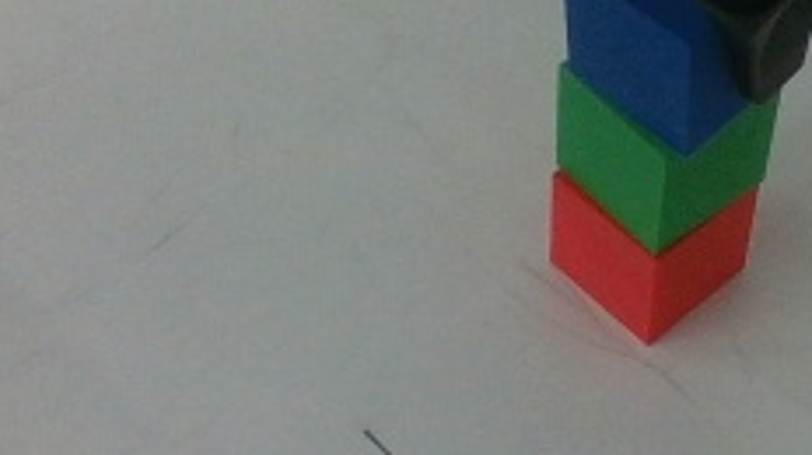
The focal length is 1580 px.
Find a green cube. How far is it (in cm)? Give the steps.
Pixel: (659, 190)
Edge pixels: (558, 150), (758, 184)
Size in pixels = sqrt((758 - 558)**2 + (184 - 150)**2) = 203 px
Actual size ~ 6.6 cm
Distance = focal length * actual size / size in pixels = 1580 * 6.6 / 203 = 51.4 cm
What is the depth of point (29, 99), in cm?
60.0
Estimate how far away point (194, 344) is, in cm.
53.8
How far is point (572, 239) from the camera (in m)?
0.540
